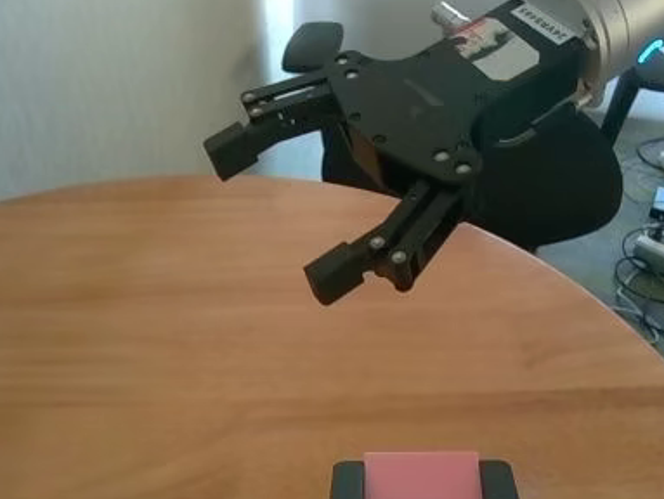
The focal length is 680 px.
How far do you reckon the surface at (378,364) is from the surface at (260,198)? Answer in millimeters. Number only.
188

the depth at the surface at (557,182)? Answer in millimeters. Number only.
1156

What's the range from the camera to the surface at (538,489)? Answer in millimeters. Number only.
301

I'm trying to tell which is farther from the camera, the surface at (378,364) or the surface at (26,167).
surface at (26,167)

